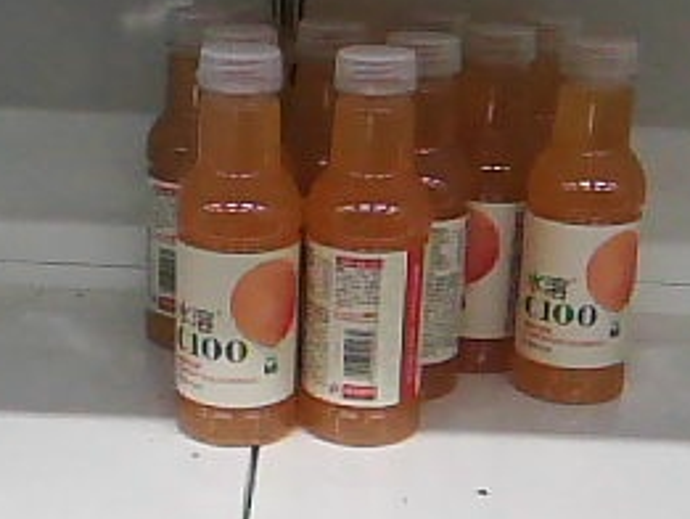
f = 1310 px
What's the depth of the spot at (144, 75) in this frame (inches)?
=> 33.1 inches
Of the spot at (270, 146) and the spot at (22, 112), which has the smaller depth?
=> the spot at (270, 146)
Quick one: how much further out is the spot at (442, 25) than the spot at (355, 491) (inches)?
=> 5.0 inches
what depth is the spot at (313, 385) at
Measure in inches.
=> 26.1 inches
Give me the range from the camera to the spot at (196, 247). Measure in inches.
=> 24.9 inches
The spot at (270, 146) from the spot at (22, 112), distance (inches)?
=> 11.0 inches
